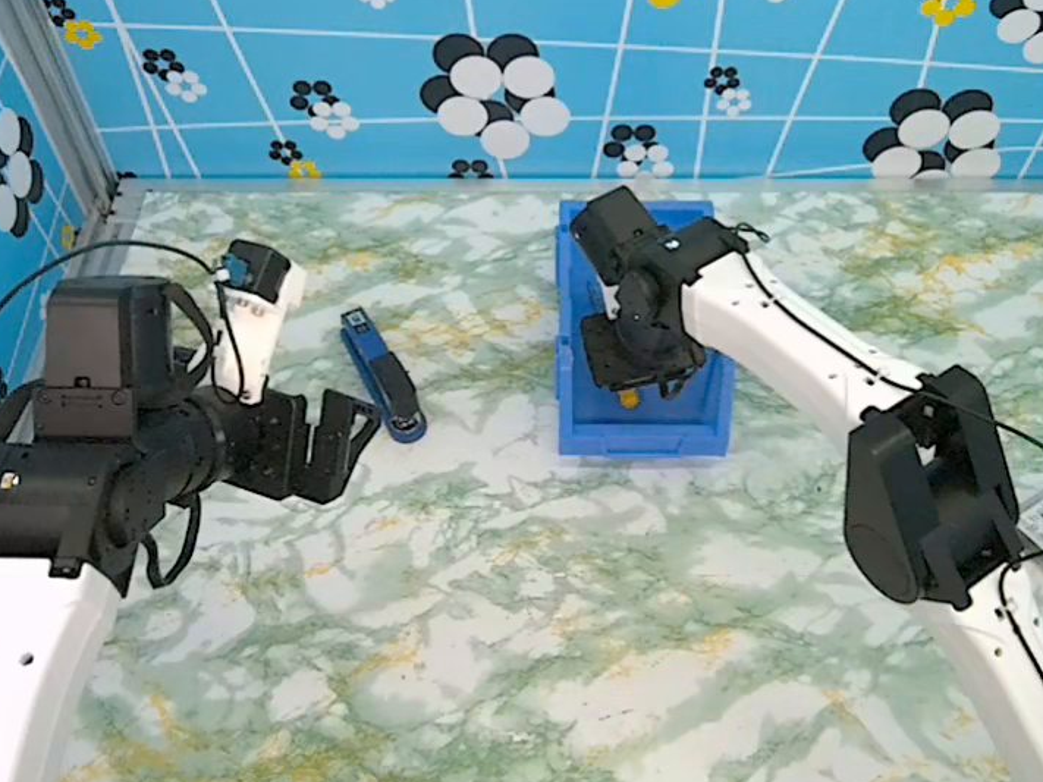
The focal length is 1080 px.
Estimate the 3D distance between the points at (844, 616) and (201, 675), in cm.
53.3
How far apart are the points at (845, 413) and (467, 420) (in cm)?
45.8
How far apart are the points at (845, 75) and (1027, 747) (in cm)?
70.7
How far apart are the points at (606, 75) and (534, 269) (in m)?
0.223
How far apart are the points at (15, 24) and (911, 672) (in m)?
1.016
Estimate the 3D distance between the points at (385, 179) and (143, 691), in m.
0.595
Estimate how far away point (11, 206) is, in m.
1.099
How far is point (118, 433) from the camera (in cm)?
53.7
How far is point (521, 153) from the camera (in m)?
1.234
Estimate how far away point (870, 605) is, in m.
0.918
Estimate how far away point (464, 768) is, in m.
0.836
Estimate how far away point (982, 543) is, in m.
0.661
